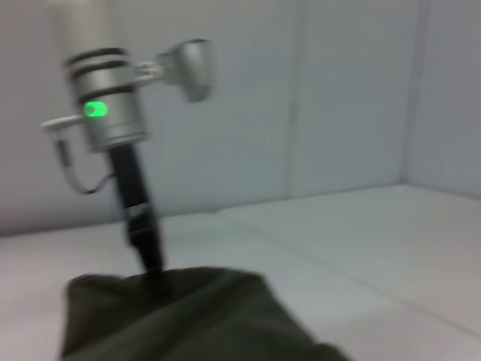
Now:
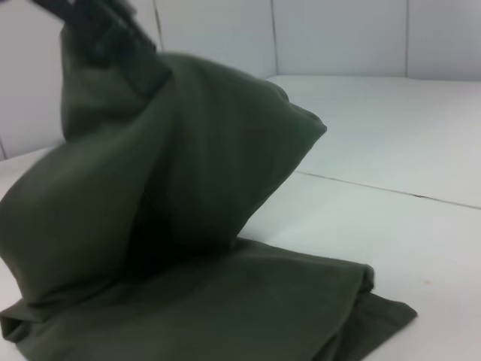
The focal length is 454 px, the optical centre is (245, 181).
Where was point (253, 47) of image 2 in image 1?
[380, 151]
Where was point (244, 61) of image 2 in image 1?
[368, 163]
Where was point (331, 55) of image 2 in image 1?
[469, 174]
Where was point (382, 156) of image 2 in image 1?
out of view
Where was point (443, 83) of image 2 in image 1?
out of view
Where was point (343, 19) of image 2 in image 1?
out of view
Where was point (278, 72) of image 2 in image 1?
[402, 181]
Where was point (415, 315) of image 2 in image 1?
out of view
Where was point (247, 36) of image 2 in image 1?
[376, 139]
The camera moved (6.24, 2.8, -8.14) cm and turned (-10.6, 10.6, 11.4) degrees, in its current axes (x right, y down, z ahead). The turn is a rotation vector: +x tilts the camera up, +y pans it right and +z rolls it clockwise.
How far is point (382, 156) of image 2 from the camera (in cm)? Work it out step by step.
Same point in image 1: out of view, so can't triangulate
Depth ≈ 63.9 cm
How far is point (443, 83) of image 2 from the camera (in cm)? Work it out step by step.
Same point in image 1: out of view, so can't triangulate
Depth ≈ 101.2 cm
